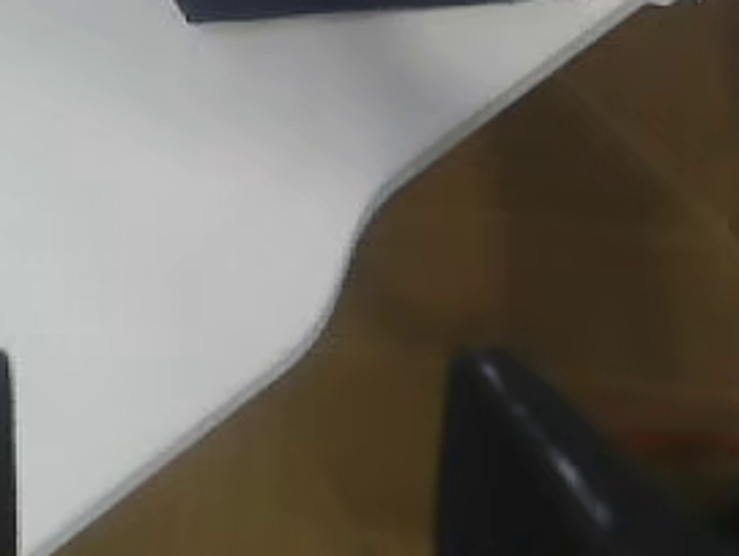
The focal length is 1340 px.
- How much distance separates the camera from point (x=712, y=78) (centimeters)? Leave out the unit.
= 123.9
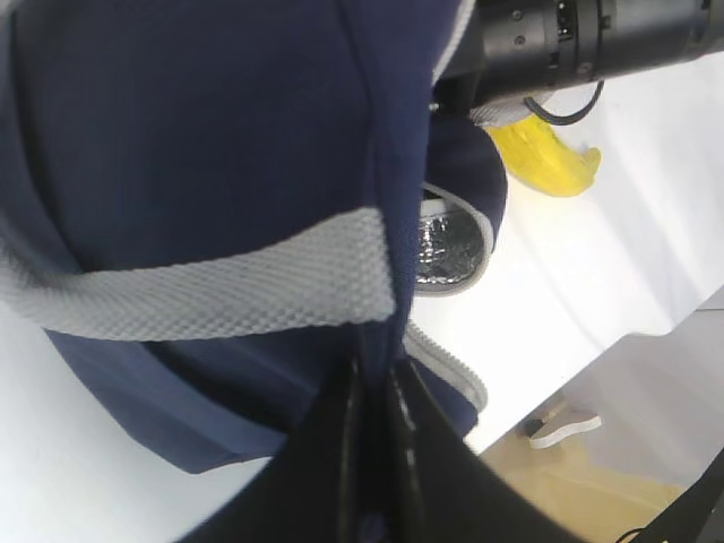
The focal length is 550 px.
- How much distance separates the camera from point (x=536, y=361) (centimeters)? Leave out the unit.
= 40.0
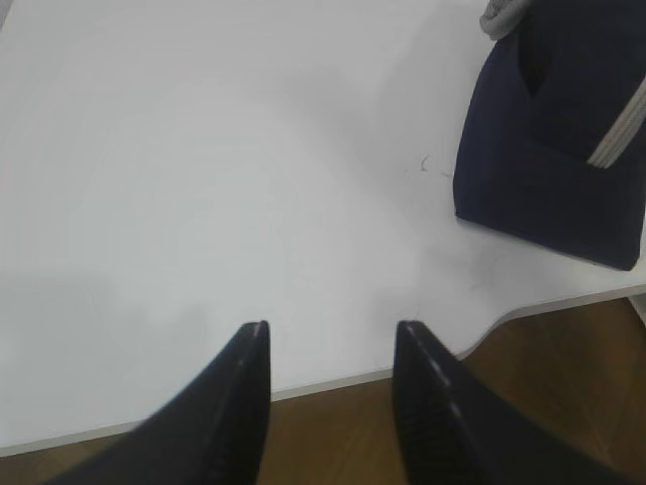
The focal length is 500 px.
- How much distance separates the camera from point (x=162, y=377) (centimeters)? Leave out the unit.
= 34.5
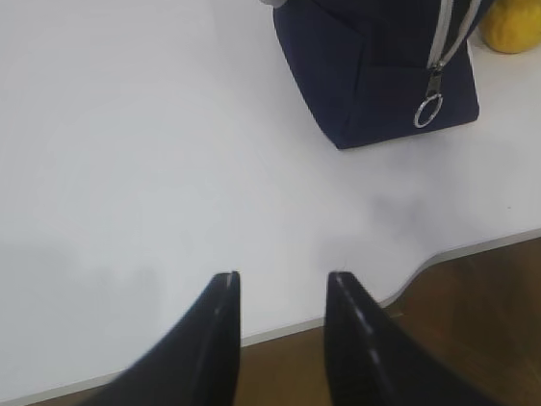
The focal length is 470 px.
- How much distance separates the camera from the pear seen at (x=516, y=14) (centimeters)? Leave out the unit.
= 43.6
